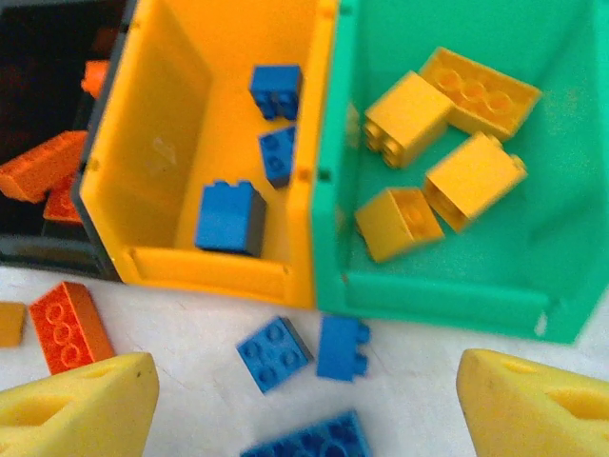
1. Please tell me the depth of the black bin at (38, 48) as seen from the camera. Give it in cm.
~27.7 cm
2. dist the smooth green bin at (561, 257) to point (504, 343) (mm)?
~60 mm
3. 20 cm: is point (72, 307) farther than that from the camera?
Yes
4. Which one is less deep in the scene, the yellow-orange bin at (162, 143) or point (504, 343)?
Point (504, 343)
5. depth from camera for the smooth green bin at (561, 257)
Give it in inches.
~6.6 in
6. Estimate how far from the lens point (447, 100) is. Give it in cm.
~20.8 cm
